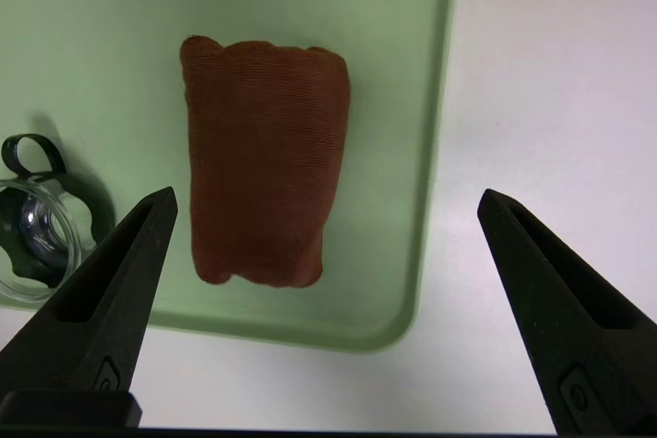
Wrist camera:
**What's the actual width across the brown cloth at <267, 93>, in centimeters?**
7.3cm.

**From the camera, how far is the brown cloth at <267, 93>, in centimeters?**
17.5cm.

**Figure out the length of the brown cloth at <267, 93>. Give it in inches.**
4.4in.

